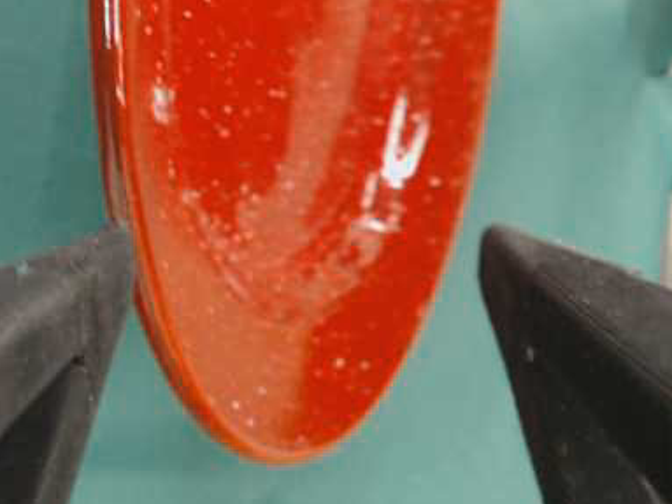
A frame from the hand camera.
Query: Find the depth of the point at x=78, y=201.
Result: 35.2 cm
Query: Determine whether the point at x=462, y=406 is positioned at a distance of less than 90 cm from the camera.
Result: Yes
Query: The point at x=62, y=83 or the point at x=590, y=187, which one's closer?
Result: The point at x=62, y=83
Query: Please tell me the depth of the point at x=453, y=359 as seen from the camera.
Result: 39.7 cm
Query: Is the point at x=123, y=408 less than 87 cm away from where the picture was taken?
Result: Yes
Query: If I drew a straight line from the point at x=123, y=408 to the point at x=453, y=359, how long would it be?
Result: 11.7 cm
Query: Estimate depth: the point at x=123, y=388.
Result: 35.6 cm
